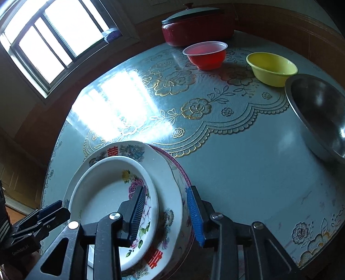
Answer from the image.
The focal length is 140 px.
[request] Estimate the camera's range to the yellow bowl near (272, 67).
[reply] approx. 24.4 centimeters
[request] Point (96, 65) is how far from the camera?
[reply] approx. 116.0 centimeters
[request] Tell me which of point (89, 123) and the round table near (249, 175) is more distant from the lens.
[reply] point (89, 123)
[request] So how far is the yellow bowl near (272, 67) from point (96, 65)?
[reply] approx. 149.1 centimeters
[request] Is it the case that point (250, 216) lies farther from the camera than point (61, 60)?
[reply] no
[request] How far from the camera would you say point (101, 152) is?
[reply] approx. 19.5 centimeters
